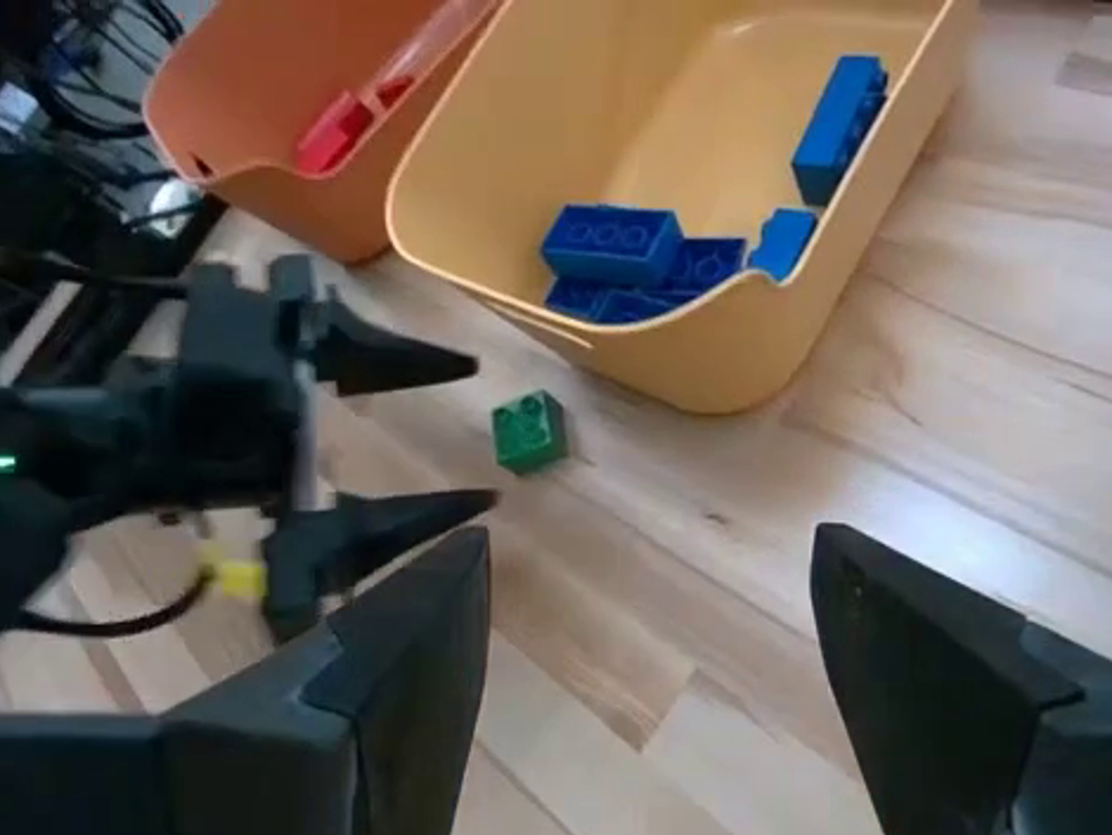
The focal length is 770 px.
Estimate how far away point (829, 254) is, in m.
0.30
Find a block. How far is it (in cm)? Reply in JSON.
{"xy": [531, 431], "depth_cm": 39.0}
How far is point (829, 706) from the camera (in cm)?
29.6
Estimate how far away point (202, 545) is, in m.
0.50
